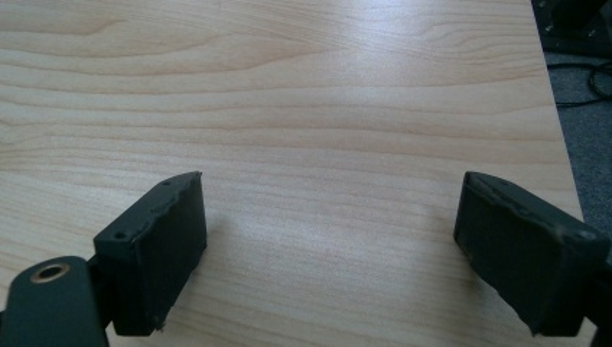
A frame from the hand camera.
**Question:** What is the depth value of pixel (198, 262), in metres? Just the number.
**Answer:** 0.10

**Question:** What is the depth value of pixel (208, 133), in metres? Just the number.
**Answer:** 0.12

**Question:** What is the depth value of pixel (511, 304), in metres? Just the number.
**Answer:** 0.07

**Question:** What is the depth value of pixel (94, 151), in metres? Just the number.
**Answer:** 0.12

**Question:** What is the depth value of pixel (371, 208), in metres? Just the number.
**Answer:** 0.11

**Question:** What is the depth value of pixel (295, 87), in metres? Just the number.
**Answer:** 0.13

